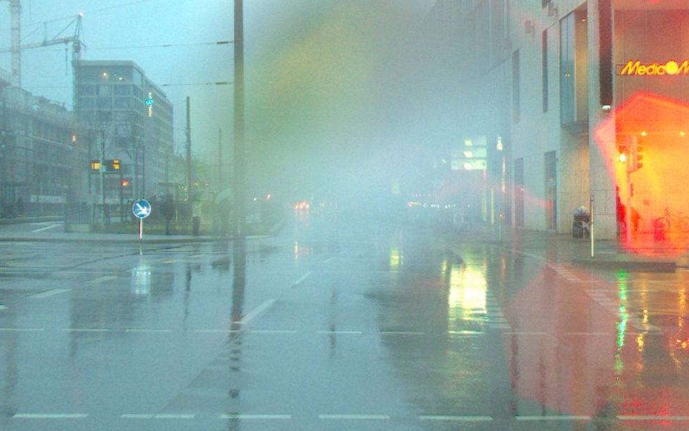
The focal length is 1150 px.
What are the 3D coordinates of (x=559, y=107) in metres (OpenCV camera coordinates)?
(9.60, -4.62, 51.02)

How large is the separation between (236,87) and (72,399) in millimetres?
37747

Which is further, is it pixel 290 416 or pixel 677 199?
pixel 677 199

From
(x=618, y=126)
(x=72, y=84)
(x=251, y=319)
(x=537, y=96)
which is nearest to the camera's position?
(x=251, y=319)

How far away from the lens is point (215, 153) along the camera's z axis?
130ft

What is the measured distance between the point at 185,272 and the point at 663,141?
2332cm

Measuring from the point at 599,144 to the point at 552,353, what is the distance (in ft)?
38.5

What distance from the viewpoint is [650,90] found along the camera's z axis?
48162 mm

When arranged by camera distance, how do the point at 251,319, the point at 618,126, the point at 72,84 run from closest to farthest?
the point at 251,319 < the point at 72,84 < the point at 618,126

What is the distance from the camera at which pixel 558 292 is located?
2008 inches

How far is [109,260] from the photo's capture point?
129ft

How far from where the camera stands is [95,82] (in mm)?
38998

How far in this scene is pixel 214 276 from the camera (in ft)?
130

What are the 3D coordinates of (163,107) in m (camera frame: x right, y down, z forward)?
(-6.17, -3.52, 39.45)

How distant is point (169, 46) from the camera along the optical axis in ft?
150

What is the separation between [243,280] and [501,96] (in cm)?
1784

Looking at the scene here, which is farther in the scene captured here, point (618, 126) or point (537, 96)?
point (537, 96)

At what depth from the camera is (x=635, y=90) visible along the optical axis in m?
48.2

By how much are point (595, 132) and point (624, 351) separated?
9.42 m

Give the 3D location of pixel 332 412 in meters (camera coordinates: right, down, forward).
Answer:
(-0.08, 1.32, 8.15)

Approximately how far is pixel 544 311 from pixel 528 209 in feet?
15.9

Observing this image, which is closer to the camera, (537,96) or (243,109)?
(243,109)

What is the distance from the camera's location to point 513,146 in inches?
2430
